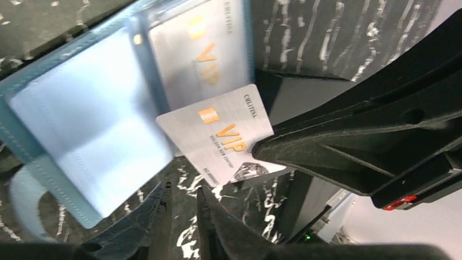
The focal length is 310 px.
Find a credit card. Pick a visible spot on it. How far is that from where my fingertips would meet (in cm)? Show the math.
Where the fingertips would meet: at (182, 189), depth ≈ 14.9 cm
Credit card: at (215, 127), depth ≈ 16.7 cm
Forward = object depth - fingertip depth = 16.7 - 14.9 = 1.8 cm
Right of the fingertips ≈ 1.7 cm
Down from the fingertips ≈ -3.1 cm
Straight-line distance = √(forward² + right² + down²) = √(1.8² + 1.7² + (-3.1)²) = 4.0 cm
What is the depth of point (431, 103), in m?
0.142
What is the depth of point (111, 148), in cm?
17.0
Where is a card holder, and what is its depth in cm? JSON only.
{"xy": [71, 111], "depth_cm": 14.3}
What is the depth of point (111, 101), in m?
0.155
